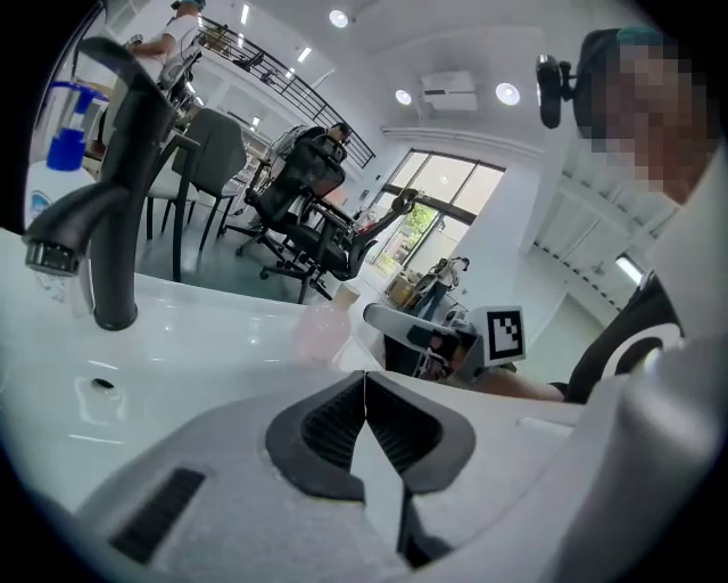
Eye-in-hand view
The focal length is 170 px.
<question>The point at [466, 260] and the point at [357, 198]: which is further from the camera?
A: the point at [357, 198]
B: the point at [466, 260]</question>
<answer>A</answer>
<question>How far does the point at [504, 196] sit from the point at [357, 198]?
A: 4.66 m
B: 1.38 m
C: 2.53 m</question>
<answer>A</answer>
<question>Camera-to-point at [448, 285] range?
A: 6.07 m
B: 9.02 m
C: 2.75 m
D: 4.09 m</question>
<answer>C</answer>
<question>How far back from the lens is the point at [436, 144]?
A: 6.74 m
B: 4.53 m</question>
<answer>B</answer>
